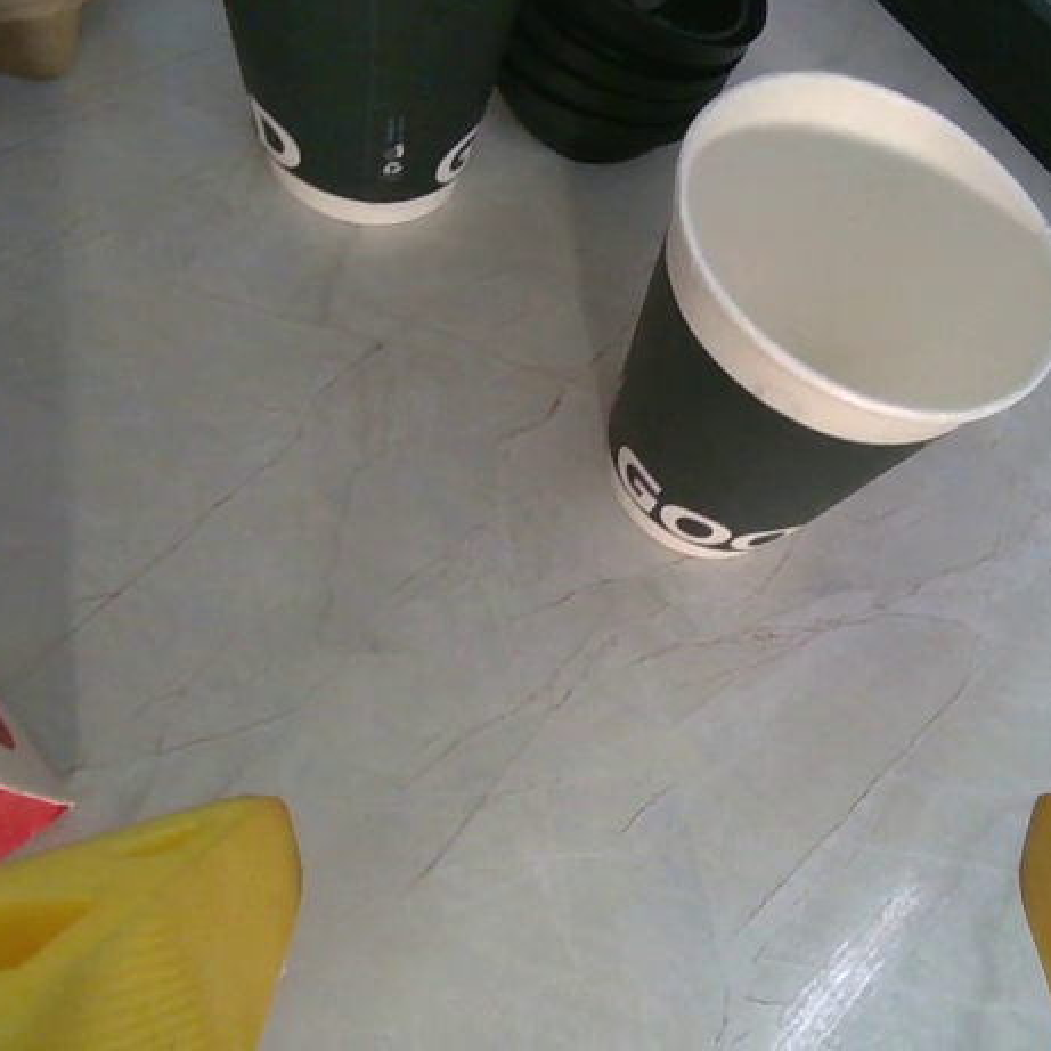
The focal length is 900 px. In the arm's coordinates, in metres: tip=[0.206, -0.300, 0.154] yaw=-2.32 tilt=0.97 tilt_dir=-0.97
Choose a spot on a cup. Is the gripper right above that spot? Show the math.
Cup: pixel (856, 297)
Where the gripper would land: (478, 918)
Error right in the image ≈ 0.070 m
Error up in the image ≈ 0.135 m
Image right, in the arm's axes = (cos(yaw), sin(yaw)) = (cos(-2.32), sin(-2.32)) = (-0.681, -0.732)
Image up, in the arm's axes = (-sin(yaw), cos(yaw)) = (0.732, -0.681)
Move = error right * image right + error up * image up = 0.070 * (-0.681, -0.732) + 0.135 * (0.732, -0.681) = (0.051, -0.143) m
Goal = tip + move = (0.206, -0.300) + (0.051, -0.143) = (0.257, -0.443) m
Length of the move = sqrt(0.051^2 + (-0.143)^2) = 0.152 m
Lined up (within 0.02 m)? 0.152 >= 0.02, so no
